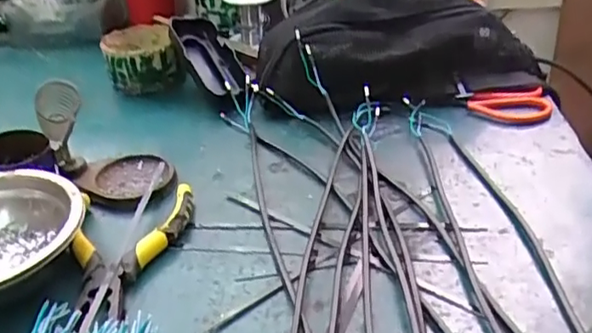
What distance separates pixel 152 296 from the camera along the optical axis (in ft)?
1.23

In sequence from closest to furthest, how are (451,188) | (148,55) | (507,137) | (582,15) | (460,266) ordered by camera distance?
1. (460,266)
2. (451,188)
3. (507,137)
4. (148,55)
5. (582,15)

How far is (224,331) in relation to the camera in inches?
13.79

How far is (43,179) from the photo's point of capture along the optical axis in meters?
0.41

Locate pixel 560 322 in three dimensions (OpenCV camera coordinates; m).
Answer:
(0.153, 0.090, 0.341)

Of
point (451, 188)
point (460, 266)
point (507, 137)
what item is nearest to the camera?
point (460, 266)

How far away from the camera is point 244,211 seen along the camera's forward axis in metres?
0.44

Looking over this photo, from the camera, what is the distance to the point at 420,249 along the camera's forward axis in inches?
15.70

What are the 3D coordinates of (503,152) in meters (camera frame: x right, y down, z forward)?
(0.169, -0.011, 0.482)

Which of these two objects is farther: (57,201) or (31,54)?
(31,54)

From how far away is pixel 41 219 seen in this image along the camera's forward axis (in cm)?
41.7

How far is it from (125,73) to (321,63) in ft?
0.66

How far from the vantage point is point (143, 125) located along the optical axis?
55.6 cm

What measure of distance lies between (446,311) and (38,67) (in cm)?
54.6

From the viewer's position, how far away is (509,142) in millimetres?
493

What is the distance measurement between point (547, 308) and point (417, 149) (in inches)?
6.93

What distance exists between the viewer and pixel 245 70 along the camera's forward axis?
1.932ft

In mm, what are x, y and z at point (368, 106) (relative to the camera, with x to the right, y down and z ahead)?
(63, -52, 513)

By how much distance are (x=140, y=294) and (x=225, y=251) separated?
0.06 m

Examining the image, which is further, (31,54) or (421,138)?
(31,54)

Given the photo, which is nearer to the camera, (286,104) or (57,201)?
(57,201)

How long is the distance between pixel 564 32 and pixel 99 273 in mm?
576

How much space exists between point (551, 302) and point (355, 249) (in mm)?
125
